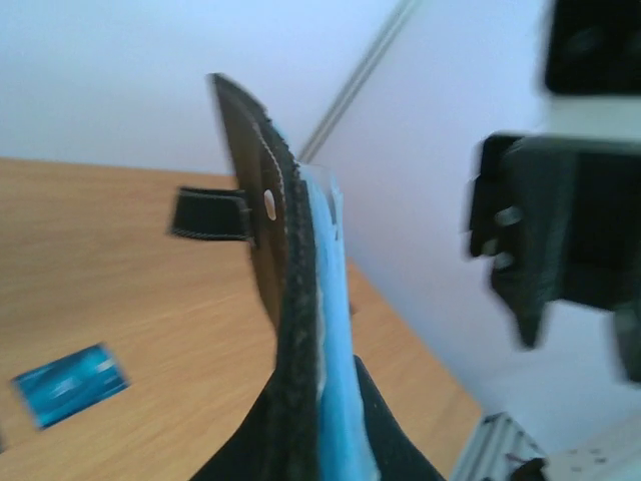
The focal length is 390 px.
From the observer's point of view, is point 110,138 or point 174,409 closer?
point 174,409

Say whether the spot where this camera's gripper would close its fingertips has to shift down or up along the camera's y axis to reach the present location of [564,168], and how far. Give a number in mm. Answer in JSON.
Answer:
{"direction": "up", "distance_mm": 59}

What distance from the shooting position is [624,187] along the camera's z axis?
146 mm

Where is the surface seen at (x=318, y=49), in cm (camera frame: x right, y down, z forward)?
(0.3, -37.4, 77.8)

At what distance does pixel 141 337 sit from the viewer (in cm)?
46.0

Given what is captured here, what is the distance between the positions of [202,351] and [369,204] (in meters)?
0.55

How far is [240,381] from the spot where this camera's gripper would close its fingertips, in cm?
43.5

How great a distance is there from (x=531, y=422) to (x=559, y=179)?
80.8 cm

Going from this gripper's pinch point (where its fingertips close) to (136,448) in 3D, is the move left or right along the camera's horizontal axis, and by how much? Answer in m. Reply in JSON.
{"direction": "left", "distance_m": 0.173}

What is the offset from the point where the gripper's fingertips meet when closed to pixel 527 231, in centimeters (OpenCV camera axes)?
(6.7, -3.6, 3.1)

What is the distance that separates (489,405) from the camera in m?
0.80

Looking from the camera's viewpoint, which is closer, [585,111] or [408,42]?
[585,111]

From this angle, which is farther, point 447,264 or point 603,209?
point 447,264

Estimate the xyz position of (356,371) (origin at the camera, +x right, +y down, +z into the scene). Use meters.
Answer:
(0.008, 0.028, 0.081)

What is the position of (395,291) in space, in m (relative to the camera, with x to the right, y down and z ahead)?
(0.177, 0.121, 0.892)

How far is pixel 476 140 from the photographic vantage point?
2.550ft

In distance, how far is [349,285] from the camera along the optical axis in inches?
32.48

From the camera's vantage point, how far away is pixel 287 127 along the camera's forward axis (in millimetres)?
893

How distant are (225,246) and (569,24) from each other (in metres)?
0.61

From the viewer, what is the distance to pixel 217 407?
448mm

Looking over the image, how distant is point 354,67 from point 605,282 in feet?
2.73

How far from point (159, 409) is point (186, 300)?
163mm

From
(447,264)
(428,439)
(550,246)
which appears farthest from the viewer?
(447,264)

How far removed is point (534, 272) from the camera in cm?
11.5

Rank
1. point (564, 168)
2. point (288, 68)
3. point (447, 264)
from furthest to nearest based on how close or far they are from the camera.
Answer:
point (447, 264) → point (288, 68) → point (564, 168)

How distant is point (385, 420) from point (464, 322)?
0.82 metres

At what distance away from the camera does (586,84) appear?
0.14 m
